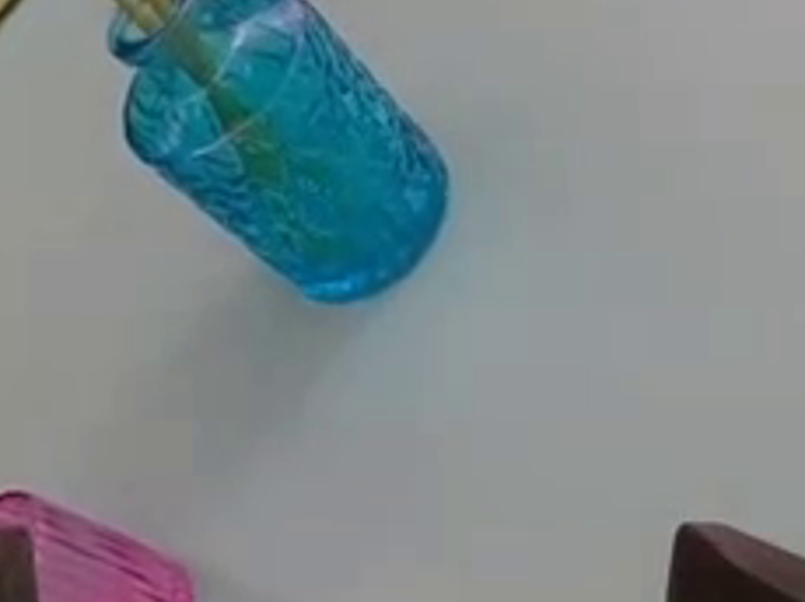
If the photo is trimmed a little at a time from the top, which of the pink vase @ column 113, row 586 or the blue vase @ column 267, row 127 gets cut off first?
the blue vase
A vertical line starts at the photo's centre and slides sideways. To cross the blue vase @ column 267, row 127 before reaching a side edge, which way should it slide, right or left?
left
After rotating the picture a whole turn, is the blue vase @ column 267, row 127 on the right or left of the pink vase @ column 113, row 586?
right
